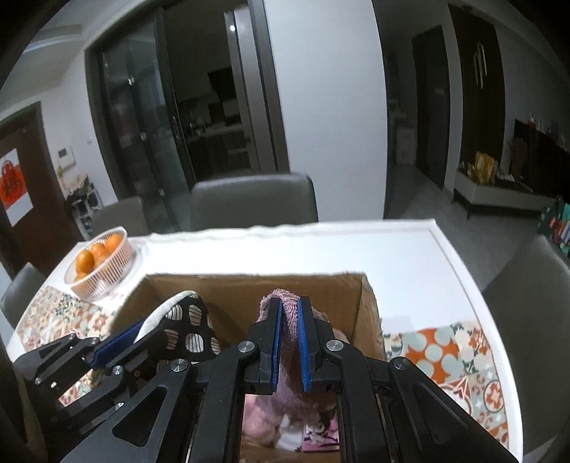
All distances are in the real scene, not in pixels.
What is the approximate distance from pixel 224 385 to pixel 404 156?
349.8cm

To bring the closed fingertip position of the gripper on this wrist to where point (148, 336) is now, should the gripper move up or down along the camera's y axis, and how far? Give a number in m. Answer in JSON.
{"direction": "down", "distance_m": 0.024}

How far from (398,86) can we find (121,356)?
377.1 cm

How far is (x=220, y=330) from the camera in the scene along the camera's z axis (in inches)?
9.38

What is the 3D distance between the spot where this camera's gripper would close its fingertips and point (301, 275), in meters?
0.053

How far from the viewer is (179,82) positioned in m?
2.486

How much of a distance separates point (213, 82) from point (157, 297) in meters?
3.588

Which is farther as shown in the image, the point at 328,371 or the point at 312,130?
the point at 312,130

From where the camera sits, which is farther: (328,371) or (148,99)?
(148,99)

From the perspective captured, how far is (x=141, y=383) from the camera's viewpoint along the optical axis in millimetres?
90

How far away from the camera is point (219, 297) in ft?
0.671

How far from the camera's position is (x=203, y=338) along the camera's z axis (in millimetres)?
180

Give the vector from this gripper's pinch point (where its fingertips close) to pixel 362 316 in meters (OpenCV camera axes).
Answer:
(0.063, 0.025, 0.046)

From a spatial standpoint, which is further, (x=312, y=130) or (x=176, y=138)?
(x=176, y=138)

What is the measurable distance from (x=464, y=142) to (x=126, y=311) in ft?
8.453

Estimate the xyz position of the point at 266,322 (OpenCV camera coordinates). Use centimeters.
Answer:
(-1.0, 3.5, 9.7)

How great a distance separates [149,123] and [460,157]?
2.813 metres

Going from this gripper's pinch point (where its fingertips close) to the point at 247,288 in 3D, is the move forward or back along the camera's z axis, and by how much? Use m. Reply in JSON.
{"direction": "forward", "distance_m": 0.062}

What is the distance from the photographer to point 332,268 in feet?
1.288

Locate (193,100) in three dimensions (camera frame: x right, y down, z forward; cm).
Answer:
(-152.7, -234.2, 275.6)

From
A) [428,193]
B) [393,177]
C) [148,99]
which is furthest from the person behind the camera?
[393,177]

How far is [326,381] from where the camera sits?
6.7 centimetres

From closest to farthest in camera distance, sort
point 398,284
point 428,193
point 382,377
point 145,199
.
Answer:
point 382,377
point 398,284
point 145,199
point 428,193

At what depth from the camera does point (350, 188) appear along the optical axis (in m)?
1.264

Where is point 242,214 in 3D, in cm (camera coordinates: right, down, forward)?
(-11.8, -8.0, 56.1)

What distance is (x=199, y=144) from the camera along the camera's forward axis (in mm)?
2936

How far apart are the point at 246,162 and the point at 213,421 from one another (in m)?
3.345
